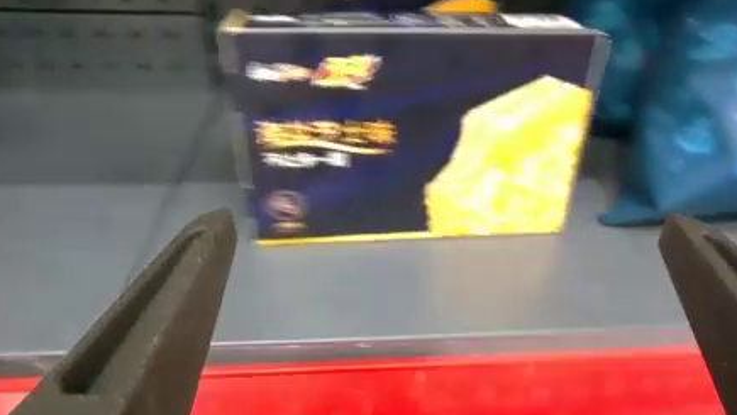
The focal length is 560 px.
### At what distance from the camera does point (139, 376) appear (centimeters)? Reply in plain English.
Somewhere near 7.8 cm.

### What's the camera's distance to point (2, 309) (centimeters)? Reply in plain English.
Its depth is about 24.0 cm.

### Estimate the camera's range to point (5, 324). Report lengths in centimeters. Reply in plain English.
Depth: 23.3 cm.

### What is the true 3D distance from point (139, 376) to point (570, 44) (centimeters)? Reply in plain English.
I'd say 22.1 cm.

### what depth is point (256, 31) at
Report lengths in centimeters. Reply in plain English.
Depth: 22.4 cm.

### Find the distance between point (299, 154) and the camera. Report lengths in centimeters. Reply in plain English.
Point (299, 154) sits about 25.5 cm away.

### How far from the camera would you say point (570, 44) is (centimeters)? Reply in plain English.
23.8 cm.

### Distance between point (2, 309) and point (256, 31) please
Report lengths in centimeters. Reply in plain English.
Approximately 15.7 cm.

